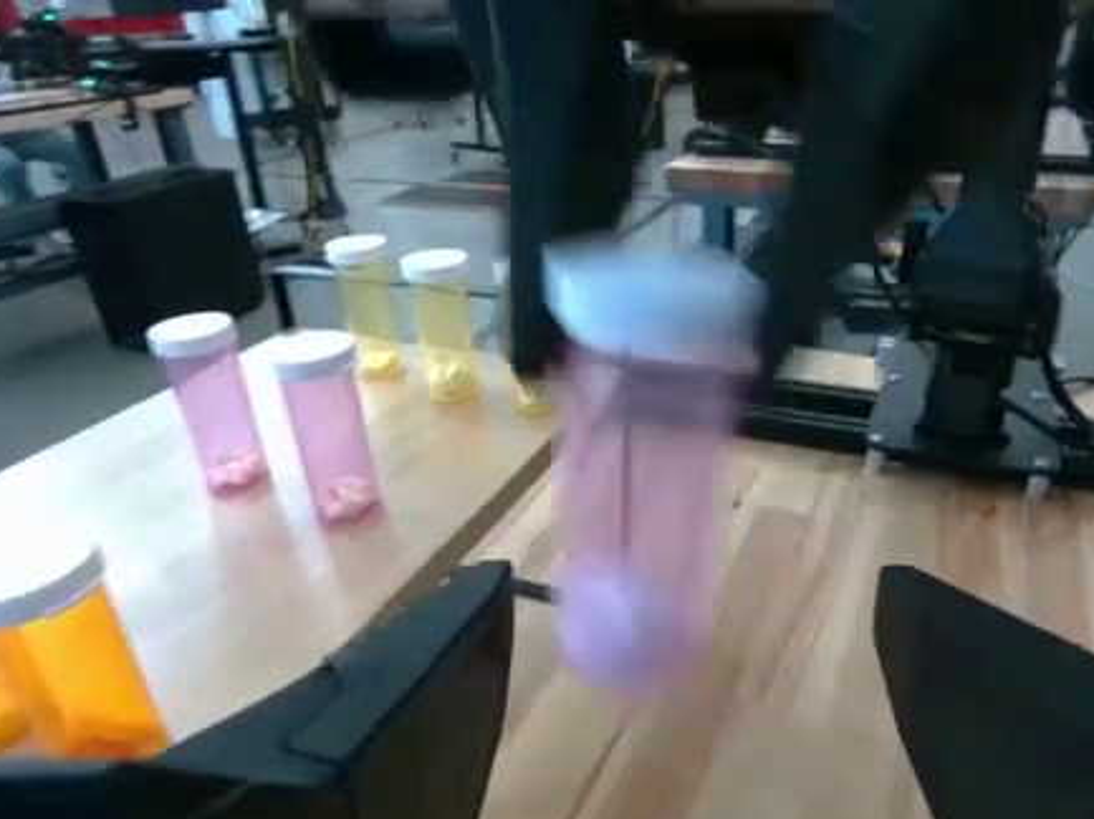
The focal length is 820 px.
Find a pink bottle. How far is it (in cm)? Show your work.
Location: (190, 339)
Edges: (186, 316), (238, 491)
Apparent size = √((238 − 186)² + (491 − 316)²) = 183 px
Real size ≈ 6.5 cm
Distance from the camera = focal length × real size / apparent size = 820 × 6.5 / 183 = 29.1 cm
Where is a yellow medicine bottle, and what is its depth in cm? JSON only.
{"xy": [21, 592], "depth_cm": 15.5}
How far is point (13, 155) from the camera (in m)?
3.001
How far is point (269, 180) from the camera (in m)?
3.865
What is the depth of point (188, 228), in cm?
281.8
